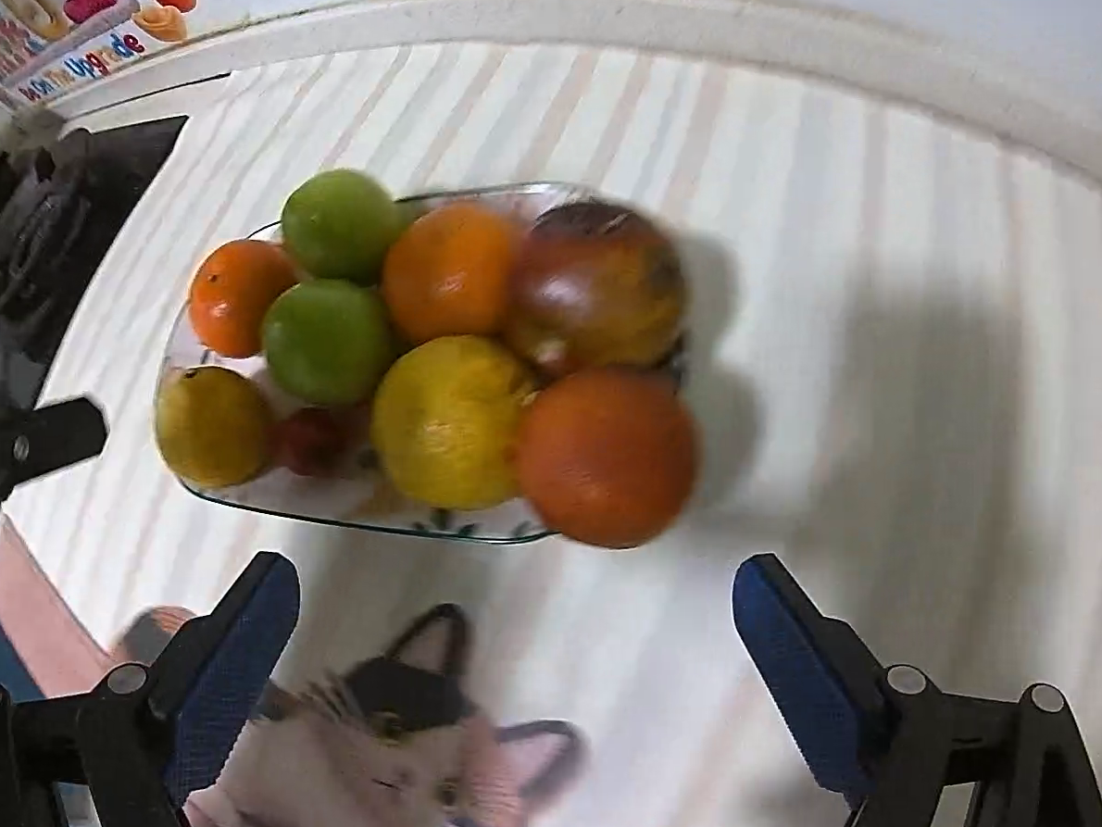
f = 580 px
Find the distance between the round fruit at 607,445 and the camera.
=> Its depth is about 14.8cm.
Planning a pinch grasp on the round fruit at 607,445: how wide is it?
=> Somewhere near 5.0cm.
